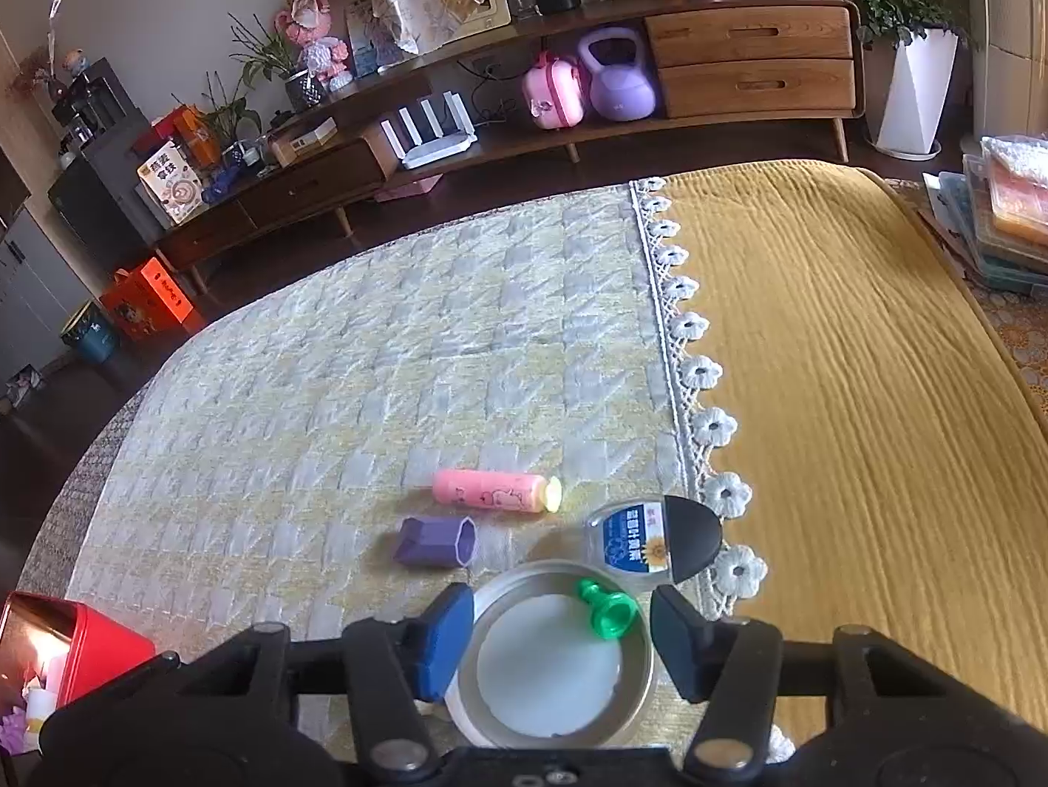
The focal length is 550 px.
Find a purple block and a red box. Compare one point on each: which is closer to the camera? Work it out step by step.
Purple block: pixel (429, 542), depth ≈ 22.9 cm
Red box: pixel (145, 302), depth ≈ 171.3 cm
Compare the depths: 22.9 < 171.3
Closer: purple block
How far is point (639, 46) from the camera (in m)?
1.04
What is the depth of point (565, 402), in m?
0.27
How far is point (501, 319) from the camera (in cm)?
32.7
